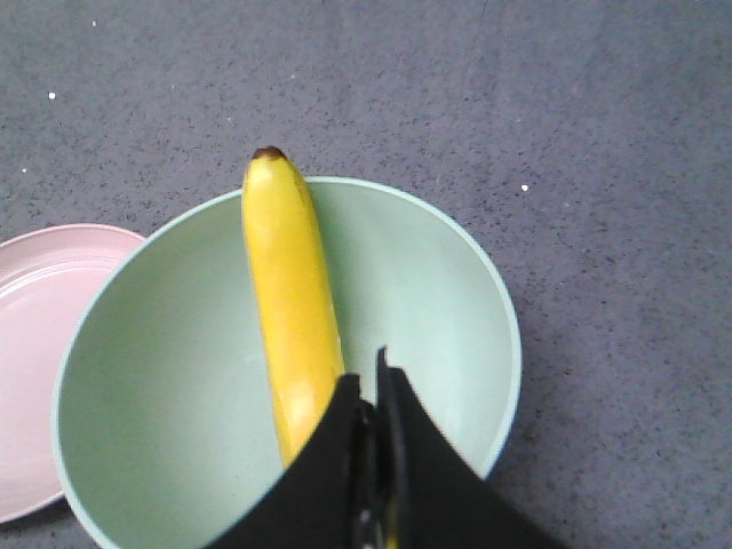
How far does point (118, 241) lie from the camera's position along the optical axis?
0.392 metres

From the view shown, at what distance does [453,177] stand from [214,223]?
203 mm

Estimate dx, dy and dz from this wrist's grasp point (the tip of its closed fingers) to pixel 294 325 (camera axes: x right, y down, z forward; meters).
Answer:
(-0.036, -0.001, 0.155)

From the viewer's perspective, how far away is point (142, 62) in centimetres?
56.6

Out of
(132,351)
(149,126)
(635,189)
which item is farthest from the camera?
(149,126)

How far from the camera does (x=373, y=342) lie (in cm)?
33.2

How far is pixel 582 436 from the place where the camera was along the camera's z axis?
30.4 centimetres

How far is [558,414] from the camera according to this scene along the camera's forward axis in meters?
0.312

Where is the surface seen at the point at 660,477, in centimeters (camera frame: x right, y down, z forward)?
(15.1, 10.9, 28.7)

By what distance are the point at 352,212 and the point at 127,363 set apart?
13.6 cm

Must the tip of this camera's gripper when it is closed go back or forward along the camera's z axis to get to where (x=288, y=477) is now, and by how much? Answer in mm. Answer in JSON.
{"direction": "back", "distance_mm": 39}

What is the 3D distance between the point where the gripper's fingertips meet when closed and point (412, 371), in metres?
0.206

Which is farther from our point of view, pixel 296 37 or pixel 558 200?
pixel 296 37

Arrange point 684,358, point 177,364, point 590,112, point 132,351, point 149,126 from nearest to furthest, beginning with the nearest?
point 132,351
point 177,364
point 684,358
point 590,112
point 149,126

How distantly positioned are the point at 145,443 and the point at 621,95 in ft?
1.423

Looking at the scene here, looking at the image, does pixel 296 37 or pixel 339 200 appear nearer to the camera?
pixel 339 200

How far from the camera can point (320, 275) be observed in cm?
28.4

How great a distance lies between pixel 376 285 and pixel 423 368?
54 millimetres

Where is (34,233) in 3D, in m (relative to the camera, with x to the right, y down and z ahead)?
(-0.227, -0.019, 0.394)

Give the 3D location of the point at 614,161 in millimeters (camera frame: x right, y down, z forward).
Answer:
(188, -74, 423)

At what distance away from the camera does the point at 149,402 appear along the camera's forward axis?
283 millimetres

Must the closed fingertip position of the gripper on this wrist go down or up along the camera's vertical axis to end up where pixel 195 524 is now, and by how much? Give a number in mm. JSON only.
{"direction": "down", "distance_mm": 85}

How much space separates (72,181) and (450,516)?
484 mm

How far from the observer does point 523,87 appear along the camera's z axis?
19.14 inches

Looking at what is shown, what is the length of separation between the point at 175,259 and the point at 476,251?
153 millimetres

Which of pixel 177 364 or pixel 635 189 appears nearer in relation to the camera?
pixel 177 364

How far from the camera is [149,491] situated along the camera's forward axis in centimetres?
25.3
